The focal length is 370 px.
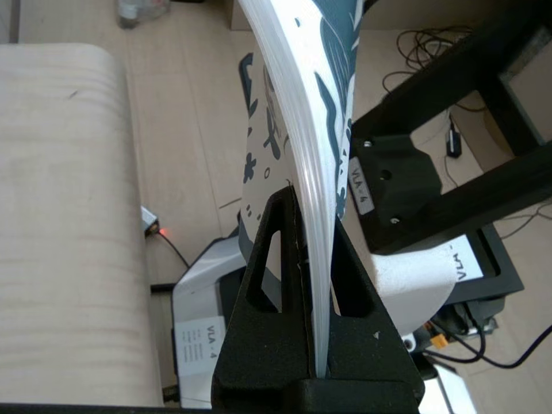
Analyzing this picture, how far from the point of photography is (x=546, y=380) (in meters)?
1.088

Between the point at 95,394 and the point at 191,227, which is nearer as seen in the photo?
the point at 95,394

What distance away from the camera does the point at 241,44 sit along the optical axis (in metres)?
1.528

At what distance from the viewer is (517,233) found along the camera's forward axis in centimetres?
132.6

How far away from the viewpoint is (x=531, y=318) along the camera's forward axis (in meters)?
1.182

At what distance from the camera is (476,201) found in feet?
0.638

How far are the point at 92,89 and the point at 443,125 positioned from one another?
147.4cm

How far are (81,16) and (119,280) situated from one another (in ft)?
4.941

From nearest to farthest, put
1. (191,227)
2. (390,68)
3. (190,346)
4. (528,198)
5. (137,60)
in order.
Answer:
(528,198) < (190,346) < (191,227) < (137,60) < (390,68)

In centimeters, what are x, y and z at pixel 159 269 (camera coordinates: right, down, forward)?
(-32.0, 17.4, 102.3)

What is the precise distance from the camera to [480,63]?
0.220 meters

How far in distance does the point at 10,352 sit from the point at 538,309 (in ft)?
4.646

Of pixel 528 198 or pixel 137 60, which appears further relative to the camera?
pixel 137 60

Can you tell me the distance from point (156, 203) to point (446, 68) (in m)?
1.005

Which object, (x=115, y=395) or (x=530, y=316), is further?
(x=530, y=316)

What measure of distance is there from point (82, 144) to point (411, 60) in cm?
162.9

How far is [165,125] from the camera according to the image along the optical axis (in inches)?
49.58

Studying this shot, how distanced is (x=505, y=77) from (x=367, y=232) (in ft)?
0.396

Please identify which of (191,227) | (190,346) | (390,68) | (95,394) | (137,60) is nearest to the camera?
(95,394)

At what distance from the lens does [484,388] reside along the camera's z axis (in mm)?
1042

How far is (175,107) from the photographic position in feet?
4.274

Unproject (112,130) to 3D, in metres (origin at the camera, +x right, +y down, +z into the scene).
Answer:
(-0.150, -0.071, 0.342)

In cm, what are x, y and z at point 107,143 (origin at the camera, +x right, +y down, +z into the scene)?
(-15.0, -5.7, 33.1)
